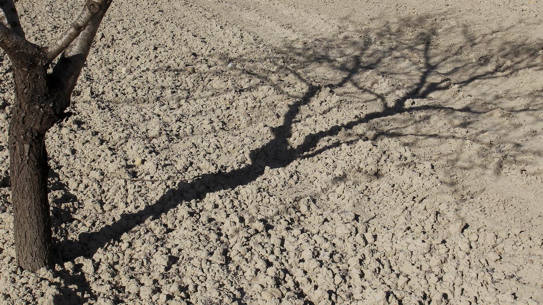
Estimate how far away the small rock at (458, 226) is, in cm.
373.2
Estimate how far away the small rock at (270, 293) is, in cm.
325.2
